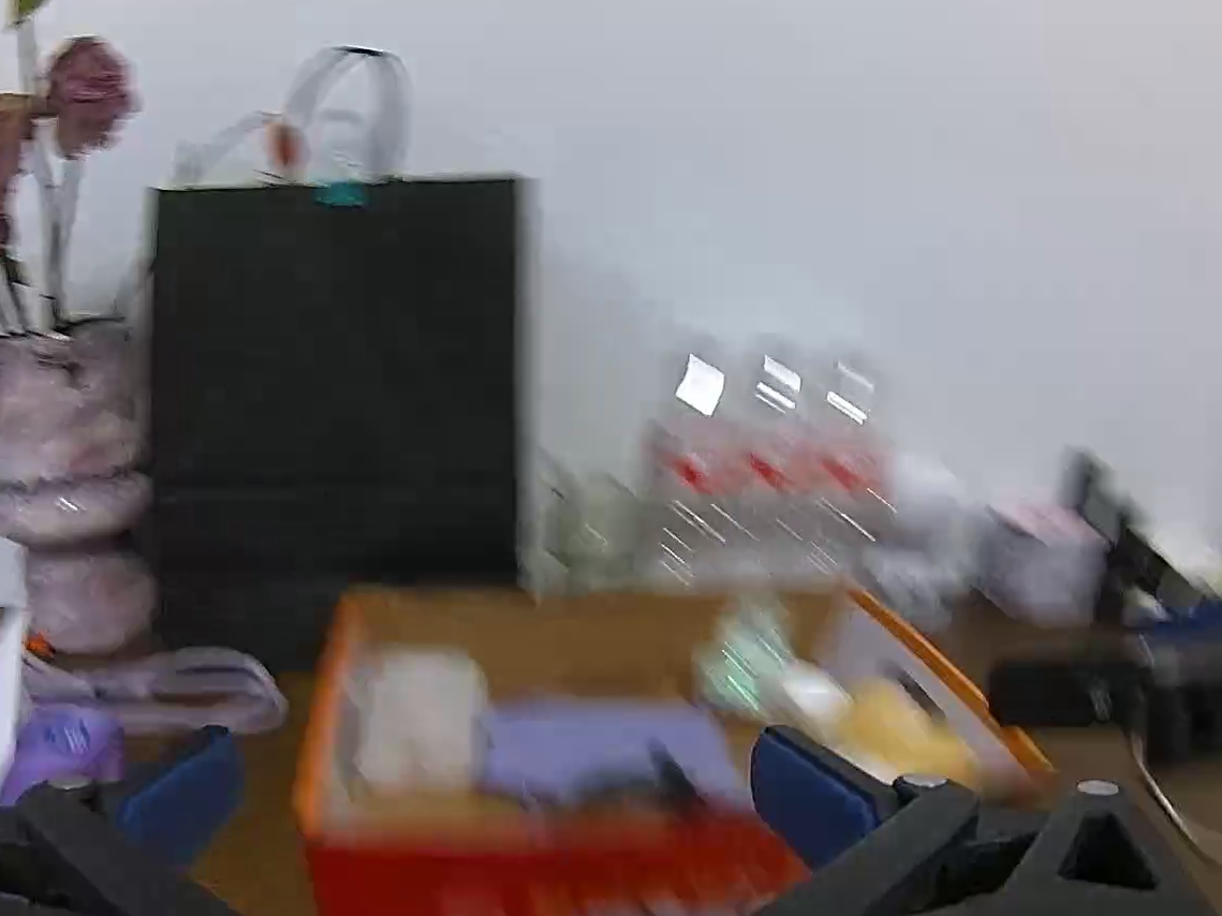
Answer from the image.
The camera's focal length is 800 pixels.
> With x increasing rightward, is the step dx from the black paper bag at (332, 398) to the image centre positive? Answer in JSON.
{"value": "yes"}
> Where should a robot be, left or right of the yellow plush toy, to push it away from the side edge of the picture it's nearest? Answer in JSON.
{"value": "right"}
